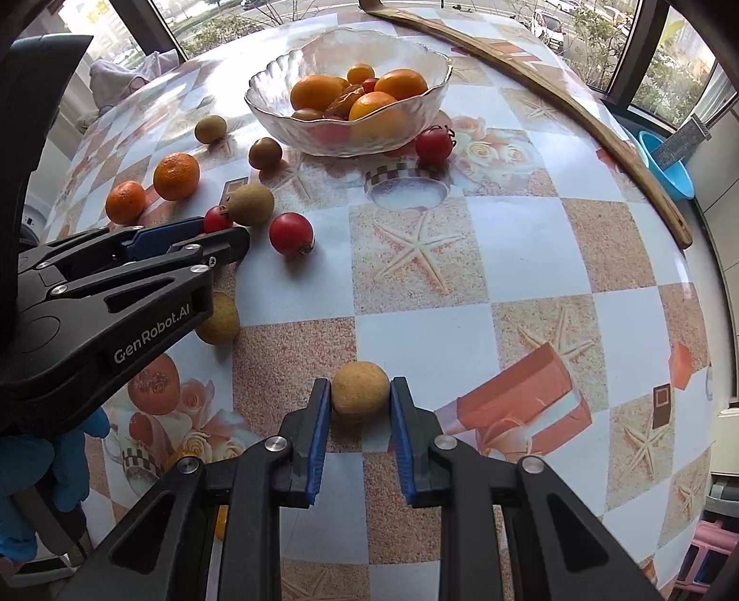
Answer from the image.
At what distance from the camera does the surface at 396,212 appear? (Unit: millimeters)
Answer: 155 mm
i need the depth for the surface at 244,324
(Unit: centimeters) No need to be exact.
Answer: 14 cm
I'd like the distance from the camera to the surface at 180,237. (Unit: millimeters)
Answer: 140 mm
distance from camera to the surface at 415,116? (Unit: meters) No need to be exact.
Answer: 0.13 m
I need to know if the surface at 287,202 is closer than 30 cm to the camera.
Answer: yes
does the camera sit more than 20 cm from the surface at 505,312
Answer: no
